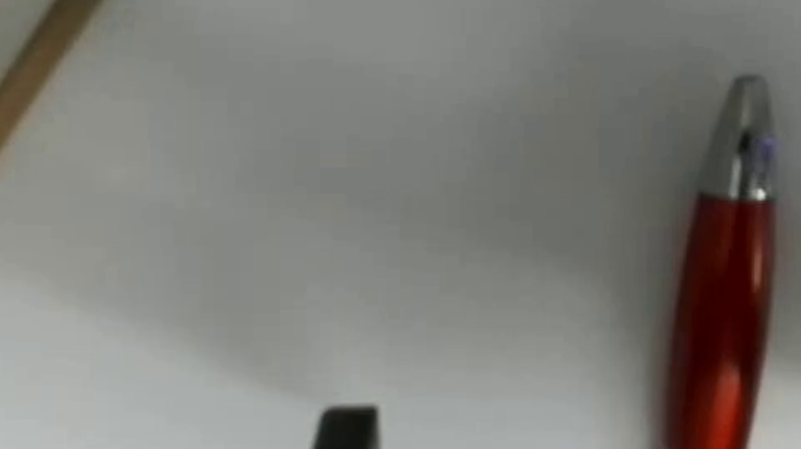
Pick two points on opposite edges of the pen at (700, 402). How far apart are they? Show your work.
Physical size ≈ 1.3 cm
Opposite edges: (663, 398), (755, 409)
Apparent size = √((755 - 663)² + (409 - 398)²) = 93 px
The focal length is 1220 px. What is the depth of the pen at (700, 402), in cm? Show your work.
Depth = focal length × physical size / apparent size = 1220 × 1.3 / 93 = 17.1 cm
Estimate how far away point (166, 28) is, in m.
0.170
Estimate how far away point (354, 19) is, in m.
0.167
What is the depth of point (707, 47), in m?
0.165
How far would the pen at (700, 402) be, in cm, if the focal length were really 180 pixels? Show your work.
Depth = focal length × physical size / apparent size = 180 × 1.3 / 93 = 2.5 cm
